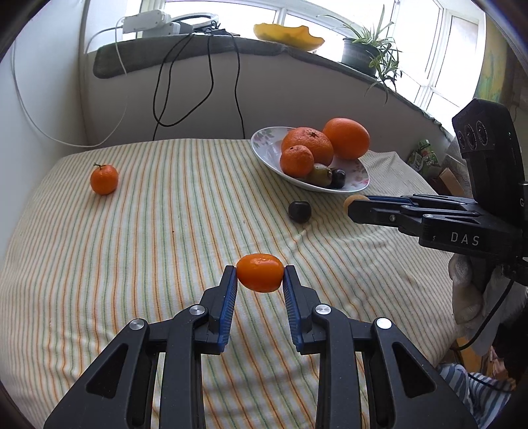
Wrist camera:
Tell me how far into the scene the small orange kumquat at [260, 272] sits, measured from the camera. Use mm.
109 mm.
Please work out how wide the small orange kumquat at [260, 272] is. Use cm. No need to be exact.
3 cm
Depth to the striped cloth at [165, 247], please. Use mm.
Around 164 mm.
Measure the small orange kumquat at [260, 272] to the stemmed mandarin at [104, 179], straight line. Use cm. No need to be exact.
It comes to 20 cm.
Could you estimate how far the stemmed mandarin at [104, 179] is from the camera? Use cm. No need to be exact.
Approximately 18 cm.
